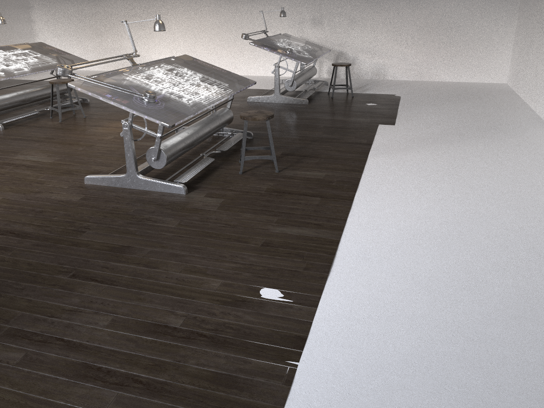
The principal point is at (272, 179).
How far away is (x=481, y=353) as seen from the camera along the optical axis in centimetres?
211

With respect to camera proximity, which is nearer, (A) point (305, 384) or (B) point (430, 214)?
(A) point (305, 384)

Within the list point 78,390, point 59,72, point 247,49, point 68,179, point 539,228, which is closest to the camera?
point 78,390

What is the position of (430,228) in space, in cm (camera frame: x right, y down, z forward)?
(110, 34, 326)

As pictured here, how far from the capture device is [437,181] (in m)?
4.08

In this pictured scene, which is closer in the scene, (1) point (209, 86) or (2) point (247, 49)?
(1) point (209, 86)

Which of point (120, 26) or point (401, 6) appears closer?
point (401, 6)

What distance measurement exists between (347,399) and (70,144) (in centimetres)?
448

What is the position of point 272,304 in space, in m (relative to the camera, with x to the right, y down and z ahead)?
(0.00, 0.66, 2.47)

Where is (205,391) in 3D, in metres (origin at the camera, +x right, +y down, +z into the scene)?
(-0.27, 0.87, 1.93)

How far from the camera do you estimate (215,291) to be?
2.59 m

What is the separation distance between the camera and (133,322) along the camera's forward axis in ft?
7.69

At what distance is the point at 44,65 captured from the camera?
21.8 feet

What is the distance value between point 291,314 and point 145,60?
9339mm

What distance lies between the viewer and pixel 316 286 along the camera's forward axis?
8.58 feet

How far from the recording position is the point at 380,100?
7.35m

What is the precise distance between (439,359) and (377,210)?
5.17ft

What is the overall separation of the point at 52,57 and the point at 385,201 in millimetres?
5710

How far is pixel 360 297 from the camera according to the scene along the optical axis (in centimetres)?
252

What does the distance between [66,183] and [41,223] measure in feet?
2.69

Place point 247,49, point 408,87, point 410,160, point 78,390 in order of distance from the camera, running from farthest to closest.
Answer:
point 247,49, point 408,87, point 410,160, point 78,390

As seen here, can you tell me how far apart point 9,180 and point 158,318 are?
2693 millimetres

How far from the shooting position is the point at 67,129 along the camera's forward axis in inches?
233
